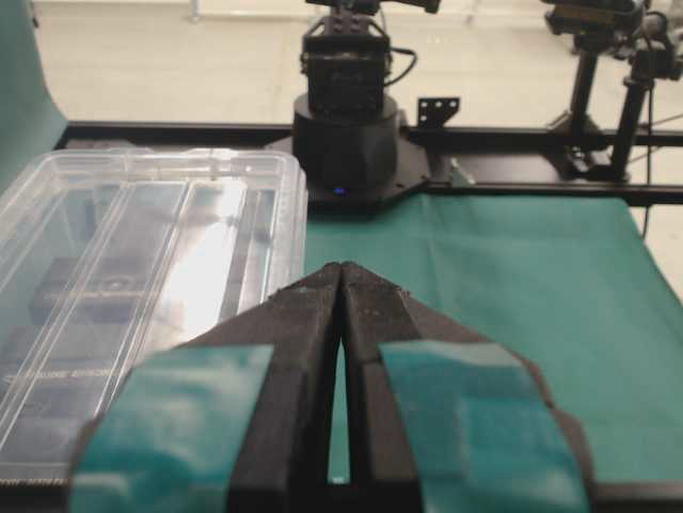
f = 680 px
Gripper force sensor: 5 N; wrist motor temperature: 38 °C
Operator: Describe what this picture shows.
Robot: A black gripper with teal patches on its fingers points over a green-covered table, with a clear plastic box on the left and black robotic equipment mounted along the far edge.
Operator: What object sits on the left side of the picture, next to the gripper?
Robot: A clear plastic box
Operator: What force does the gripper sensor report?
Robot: 5 N
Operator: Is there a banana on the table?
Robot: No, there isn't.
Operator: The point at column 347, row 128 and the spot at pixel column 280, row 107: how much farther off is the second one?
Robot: 225.1cm.
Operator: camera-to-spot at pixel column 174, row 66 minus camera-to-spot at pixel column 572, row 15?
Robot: 267.2cm.
